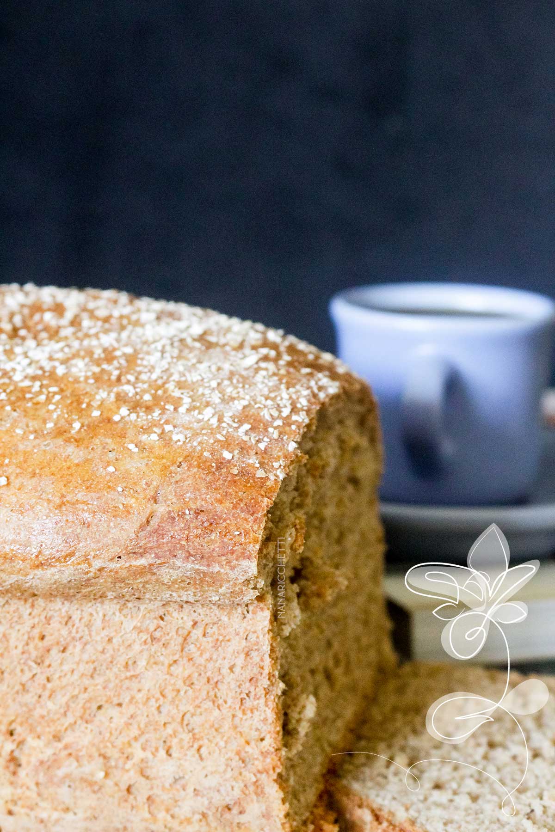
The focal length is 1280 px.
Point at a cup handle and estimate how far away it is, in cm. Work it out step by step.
Position in the image: (428, 414)
Endpoints: (426, 478), (429, 353)
Size in the image = √((429 − 426)² + (478 − 353)²) = 125 px
Real size ≈ 4.1 cm
Distance from the camera = focal length × real size / size in the image = 1280 × 4.1 / 125 = 42.0 cm
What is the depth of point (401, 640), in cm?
39.4
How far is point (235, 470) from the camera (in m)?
0.291
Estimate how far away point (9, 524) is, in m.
0.284
